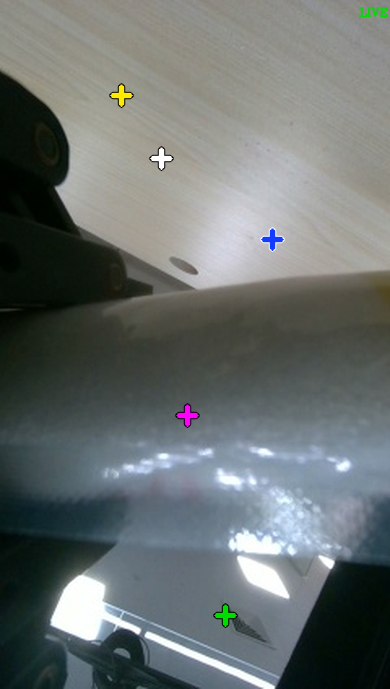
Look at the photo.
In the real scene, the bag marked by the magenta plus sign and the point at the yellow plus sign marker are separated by 27.6cm, point to point.
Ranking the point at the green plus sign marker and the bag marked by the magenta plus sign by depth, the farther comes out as the point at the green plus sign marker.
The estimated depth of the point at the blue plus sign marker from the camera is 34.9cm.
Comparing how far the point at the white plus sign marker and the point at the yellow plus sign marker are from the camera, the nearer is the point at the yellow plus sign marker.
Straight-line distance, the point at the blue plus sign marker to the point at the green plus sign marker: 248.9cm.
